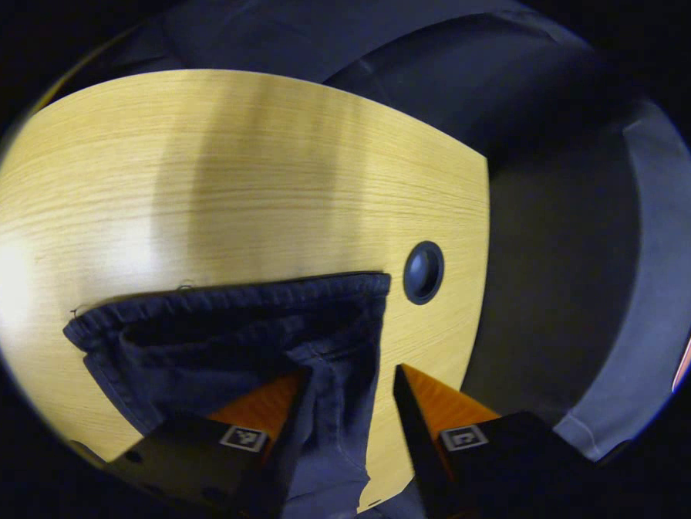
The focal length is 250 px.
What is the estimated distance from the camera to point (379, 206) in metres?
0.193

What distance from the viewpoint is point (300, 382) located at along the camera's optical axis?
11.2cm

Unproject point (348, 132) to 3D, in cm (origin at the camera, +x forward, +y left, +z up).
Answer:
(17.0, -0.1, 11.3)

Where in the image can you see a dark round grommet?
(424, 271)

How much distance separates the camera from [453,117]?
0.239 meters

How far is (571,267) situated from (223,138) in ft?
1.160

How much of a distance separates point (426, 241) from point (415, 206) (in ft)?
0.131

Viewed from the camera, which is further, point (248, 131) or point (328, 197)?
point (328, 197)

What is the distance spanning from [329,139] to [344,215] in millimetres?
67

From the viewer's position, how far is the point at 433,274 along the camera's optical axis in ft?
0.787

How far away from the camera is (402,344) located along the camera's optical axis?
9.01 inches

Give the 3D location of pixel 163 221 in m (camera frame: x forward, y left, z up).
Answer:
(0.111, 0.104, 0.026)

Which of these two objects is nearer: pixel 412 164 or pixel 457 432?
pixel 457 432

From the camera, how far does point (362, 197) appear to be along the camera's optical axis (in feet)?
0.600

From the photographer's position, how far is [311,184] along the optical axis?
0.160 m

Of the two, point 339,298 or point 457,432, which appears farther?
point 339,298

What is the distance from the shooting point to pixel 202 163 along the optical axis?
119 millimetres
